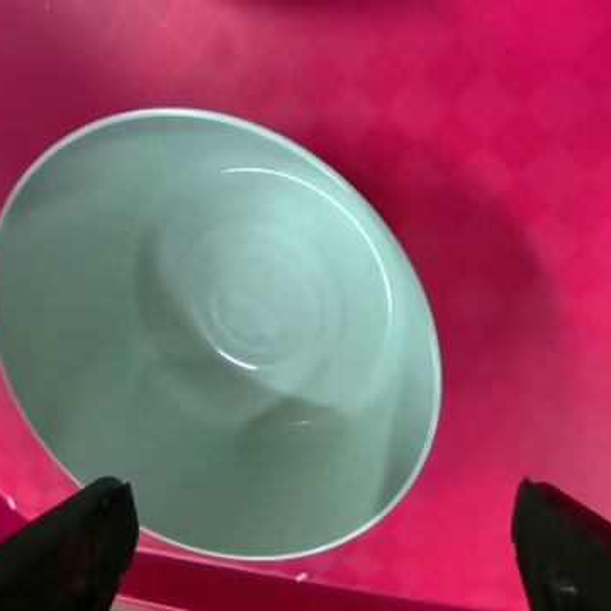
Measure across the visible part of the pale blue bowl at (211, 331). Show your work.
True size ≈ 11.7 cm
Edges: (14, 191), (418, 475)
Size in the image = √((418 - 14)² + (475 - 191)²) = 494 px
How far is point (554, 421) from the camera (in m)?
0.17
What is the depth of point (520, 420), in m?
0.17
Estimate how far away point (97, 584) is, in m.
0.08
